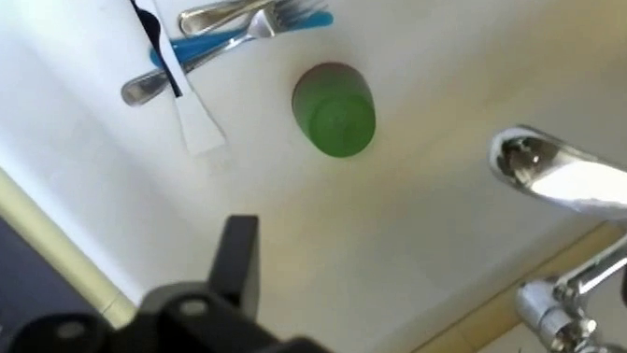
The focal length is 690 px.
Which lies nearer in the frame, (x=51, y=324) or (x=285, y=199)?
(x=51, y=324)

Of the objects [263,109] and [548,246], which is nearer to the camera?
[548,246]

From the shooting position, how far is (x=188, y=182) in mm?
683

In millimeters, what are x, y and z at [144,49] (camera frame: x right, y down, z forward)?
(-158, -119, 638)

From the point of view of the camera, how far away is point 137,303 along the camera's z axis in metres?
0.556

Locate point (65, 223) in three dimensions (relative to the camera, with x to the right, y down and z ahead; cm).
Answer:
(-19.2, 3.7, 53.1)

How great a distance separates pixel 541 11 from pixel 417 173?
0.641 ft

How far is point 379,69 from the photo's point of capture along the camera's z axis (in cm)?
66.4

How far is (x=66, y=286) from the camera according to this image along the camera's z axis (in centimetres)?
50.4

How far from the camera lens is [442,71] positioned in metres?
0.667

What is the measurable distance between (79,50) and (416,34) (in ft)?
1.034

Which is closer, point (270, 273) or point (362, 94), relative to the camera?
point (362, 94)

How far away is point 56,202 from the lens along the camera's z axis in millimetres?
530

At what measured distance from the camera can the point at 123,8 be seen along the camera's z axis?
0.622 m

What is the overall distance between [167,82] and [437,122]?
0.875 feet

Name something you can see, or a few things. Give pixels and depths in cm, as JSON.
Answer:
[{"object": "chrome spout", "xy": [581, 185], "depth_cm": 31.1}]

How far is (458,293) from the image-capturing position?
0.584 m

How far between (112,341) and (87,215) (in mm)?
534
